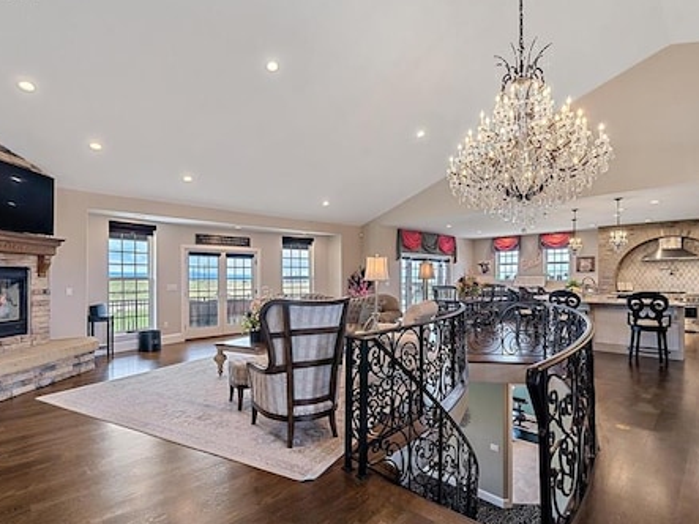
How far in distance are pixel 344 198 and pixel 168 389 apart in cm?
524

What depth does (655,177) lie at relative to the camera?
659cm

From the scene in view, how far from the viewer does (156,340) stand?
25.5 ft

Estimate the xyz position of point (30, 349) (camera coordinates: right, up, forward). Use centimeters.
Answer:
(-414, -115, 527)

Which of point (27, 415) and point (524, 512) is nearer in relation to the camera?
point (27, 415)

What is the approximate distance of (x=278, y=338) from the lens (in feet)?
10.8

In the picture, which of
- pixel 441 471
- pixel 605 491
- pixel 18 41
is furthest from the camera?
pixel 18 41

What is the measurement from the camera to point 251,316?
206 inches

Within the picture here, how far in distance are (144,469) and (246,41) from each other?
409 cm

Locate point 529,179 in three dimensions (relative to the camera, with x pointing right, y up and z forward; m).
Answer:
(1.95, 0.89, 4.60)

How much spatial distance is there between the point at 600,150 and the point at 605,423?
9.10ft

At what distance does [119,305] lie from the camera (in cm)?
794

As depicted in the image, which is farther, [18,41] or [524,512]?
[524,512]

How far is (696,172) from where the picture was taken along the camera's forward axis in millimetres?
6244

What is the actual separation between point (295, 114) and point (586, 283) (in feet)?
32.9

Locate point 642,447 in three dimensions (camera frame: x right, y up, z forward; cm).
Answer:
(236, -150, 333)

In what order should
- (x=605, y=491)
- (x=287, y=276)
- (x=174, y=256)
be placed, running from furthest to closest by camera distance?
(x=287, y=276) > (x=174, y=256) > (x=605, y=491)

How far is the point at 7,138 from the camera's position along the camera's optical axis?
510 cm

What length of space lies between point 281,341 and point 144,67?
3.35m

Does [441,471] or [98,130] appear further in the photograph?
[98,130]

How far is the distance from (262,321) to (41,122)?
402cm

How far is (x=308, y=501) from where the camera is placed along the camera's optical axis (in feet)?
8.16

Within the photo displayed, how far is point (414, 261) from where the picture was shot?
1231 cm
